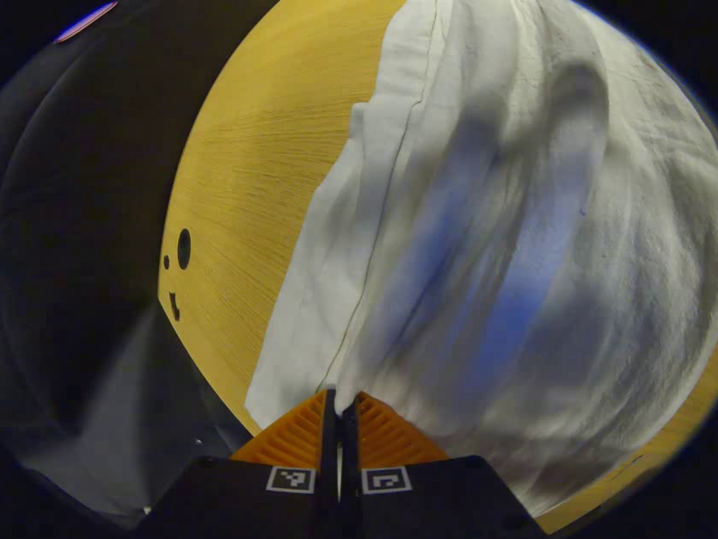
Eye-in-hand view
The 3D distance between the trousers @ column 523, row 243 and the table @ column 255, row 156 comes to 223 mm.
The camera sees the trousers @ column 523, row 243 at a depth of 90 mm.
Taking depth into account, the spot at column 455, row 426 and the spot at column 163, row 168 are 467 mm apart.
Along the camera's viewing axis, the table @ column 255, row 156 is 215 mm out.
